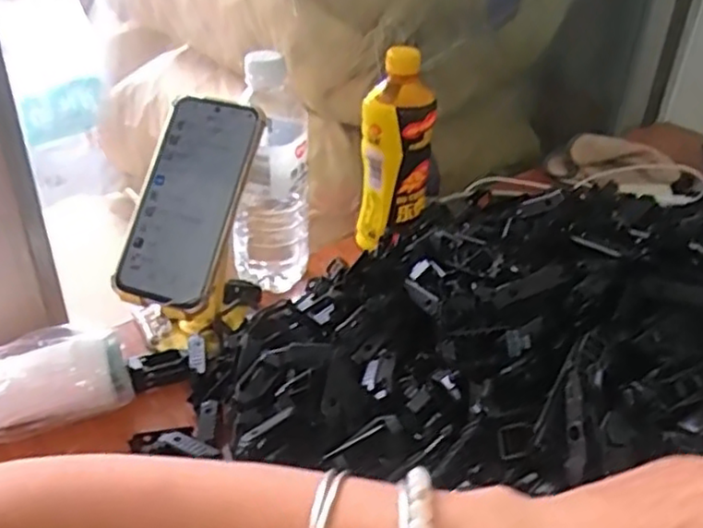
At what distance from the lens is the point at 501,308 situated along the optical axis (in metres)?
0.417

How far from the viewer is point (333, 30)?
68.0 centimetres

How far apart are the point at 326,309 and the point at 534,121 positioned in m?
0.868

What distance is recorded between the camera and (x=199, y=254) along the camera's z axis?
51.4cm

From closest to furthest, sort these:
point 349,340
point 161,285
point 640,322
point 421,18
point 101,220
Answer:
point 640,322 → point 349,340 → point 161,285 → point 421,18 → point 101,220

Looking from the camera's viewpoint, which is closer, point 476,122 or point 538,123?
point 476,122

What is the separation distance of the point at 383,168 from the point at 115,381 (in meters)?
0.309

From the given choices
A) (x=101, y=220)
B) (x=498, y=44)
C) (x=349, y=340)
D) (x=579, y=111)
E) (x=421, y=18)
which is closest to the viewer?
(x=349, y=340)

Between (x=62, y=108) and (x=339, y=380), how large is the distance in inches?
48.13

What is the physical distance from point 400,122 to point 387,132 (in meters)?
0.017

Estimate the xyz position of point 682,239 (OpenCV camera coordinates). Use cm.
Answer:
(21.6, -1.6, 44.7)

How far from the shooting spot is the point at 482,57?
0.814 metres

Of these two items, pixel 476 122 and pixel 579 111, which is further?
pixel 579 111

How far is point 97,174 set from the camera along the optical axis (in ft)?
4.554

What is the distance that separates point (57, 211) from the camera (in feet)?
3.728

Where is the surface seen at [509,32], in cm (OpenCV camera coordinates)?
(19.0, -27.7, 82.0)

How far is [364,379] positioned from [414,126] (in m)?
0.273

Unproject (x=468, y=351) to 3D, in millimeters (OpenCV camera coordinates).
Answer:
(71, 53, 418)

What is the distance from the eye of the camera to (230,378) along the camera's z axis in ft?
1.670

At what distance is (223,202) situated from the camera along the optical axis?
51.7cm

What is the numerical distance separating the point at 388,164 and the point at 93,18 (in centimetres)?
140.8

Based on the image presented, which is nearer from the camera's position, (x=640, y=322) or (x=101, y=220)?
(x=640, y=322)

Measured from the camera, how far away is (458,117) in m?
0.857
